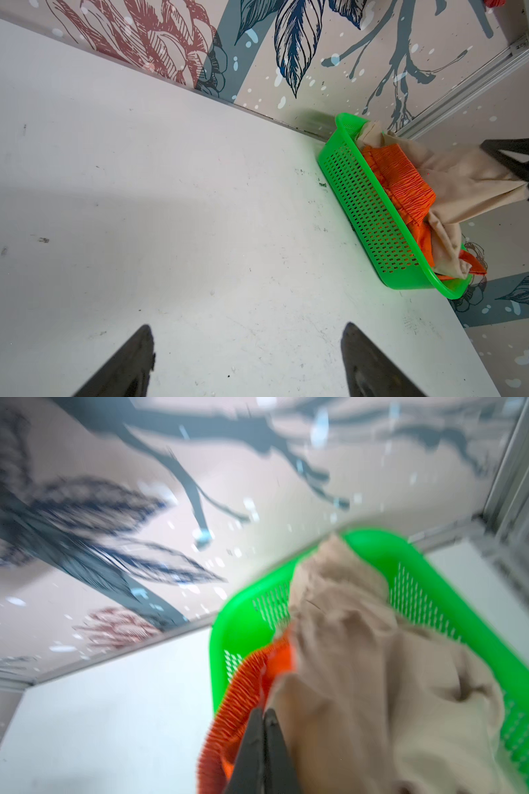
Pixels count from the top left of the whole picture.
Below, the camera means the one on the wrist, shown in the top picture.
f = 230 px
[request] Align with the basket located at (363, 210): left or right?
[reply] right
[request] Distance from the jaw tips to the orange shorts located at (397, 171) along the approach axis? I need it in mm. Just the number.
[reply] 324
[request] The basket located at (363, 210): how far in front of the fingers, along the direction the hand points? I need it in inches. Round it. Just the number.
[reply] 13
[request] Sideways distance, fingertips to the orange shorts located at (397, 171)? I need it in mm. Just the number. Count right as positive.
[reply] 271
